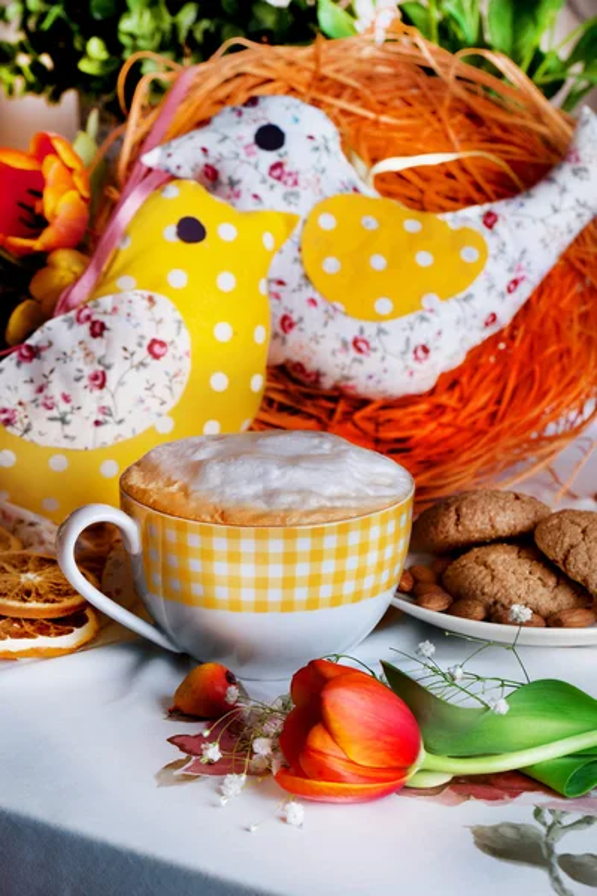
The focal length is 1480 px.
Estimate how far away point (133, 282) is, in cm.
64.9
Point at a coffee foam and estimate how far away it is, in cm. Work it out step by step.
Location: (275, 472)
Opposite edges: (135, 466), (409, 478)
Size in the image = √((409 − 135)² + (478 − 466)²) = 274 px
Actual size ≈ 9.8 cm
Distance from the camera = focal length × actual size / size in the image = 1480 × 9.8 / 274 = 52.9 cm
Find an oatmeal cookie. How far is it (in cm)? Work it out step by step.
Location: (512, 580)
Opposite edges: (447, 569), (588, 595)
Size in the image = √((588 − 447)² + (595 − 569)²) = 143 px
Actual size ≈ 5.5 cm
Distance from the camera = focal length × actual size / size in the image = 1480 × 5.5 / 143 = 56.9 cm
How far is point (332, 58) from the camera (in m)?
0.740
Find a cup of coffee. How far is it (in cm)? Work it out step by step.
Location: (257, 547)
Opposite edges: (60, 559), (409, 535)
Size in the image = √((409 − 60)² + (559 − 535)²) = 350 px
Actual size ≈ 12.1 cm
Distance from the camera = focal length × actual size / size in the image = 1480 × 12.1 / 350 = 51.2 cm
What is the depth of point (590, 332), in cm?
75.4
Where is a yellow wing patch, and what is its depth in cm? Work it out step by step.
Location: (387, 257)
Opposite edges: (302, 247), (482, 268)
Size in the image = √((482 − 302)² + (268 − 247)²) = 181 px
Actual size ≈ 8.4 cm
Distance from the camera = focal length × actual size / size in the image = 1480 × 8.4 / 181 = 68.7 cm
